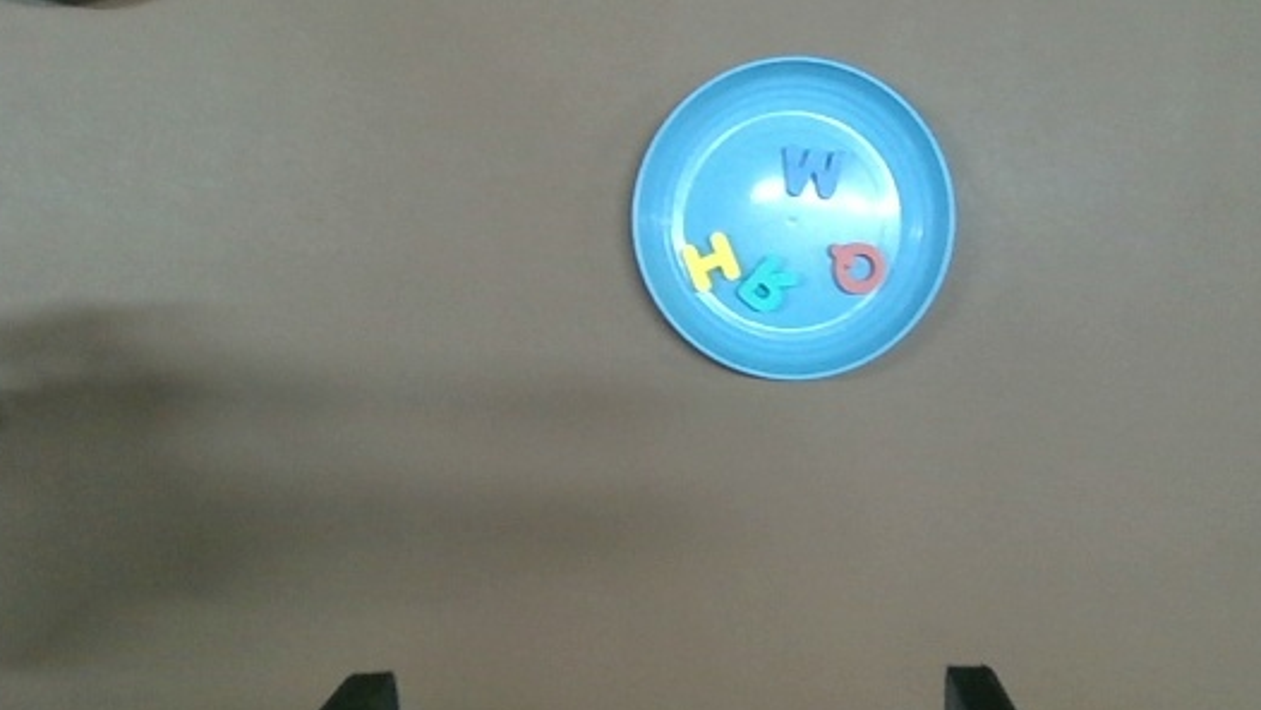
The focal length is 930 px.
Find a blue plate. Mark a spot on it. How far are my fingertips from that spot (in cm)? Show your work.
Where the fingertips would meet: pixel (675, 682), depth ≈ 16.4 cm
Blue plate: pixel (792, 185), depth ≈ 58.8 cm
Ahead = object depth - fingertip depth = 58.8 - 16.4 = 42.4 cm
Right of the fingertips ≈ 4.6 cm
Down from the fingertips ≈ -16.0 cm
Total distance = √(ahead² + right² + down²) = √(42.4² + 4.6² + (-16.0)²) = 45.6 cm
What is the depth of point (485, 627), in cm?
62.1
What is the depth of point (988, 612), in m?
0.616
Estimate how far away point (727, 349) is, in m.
0.585
